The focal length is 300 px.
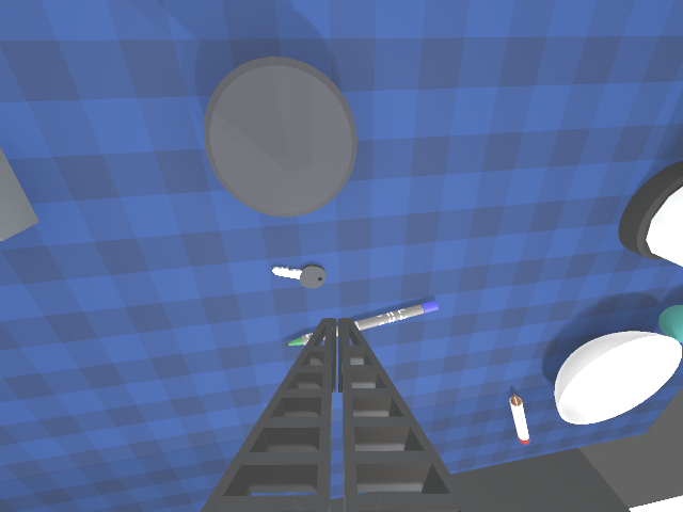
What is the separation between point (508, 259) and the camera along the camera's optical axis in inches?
10.79

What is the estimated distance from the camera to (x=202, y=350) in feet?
0.87

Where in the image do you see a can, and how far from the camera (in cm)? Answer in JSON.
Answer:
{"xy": [280, 137], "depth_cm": 16.1}

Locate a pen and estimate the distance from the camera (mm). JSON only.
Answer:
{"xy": [379, 319], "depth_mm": 273}

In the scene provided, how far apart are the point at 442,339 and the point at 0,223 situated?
349mm

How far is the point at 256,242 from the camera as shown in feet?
0.74

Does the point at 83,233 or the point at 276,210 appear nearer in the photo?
the point at 276,210

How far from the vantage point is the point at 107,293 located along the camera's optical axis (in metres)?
0.23

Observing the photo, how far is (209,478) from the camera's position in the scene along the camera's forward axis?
36.0 cm

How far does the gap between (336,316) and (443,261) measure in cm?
10.8

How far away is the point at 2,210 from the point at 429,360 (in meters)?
0.36

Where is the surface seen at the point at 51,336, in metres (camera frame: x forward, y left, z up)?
(0.235, 0.230, -0.064)

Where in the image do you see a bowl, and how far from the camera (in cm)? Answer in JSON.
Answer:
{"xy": [614, 374], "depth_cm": 38.2}

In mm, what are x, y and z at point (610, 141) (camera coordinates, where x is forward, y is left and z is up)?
(234, -213, 91)

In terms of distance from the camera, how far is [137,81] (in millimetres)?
168

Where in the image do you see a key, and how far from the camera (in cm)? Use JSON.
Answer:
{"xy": [304, 274], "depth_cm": 24.2}

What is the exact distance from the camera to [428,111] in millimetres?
201

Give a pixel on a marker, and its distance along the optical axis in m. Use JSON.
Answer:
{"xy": [520, 418], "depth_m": 0.387}

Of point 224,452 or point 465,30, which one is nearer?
point 465,30

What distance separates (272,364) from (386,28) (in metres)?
0.28

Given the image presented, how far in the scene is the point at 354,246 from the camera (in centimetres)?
24.1

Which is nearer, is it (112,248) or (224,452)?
(112,248)
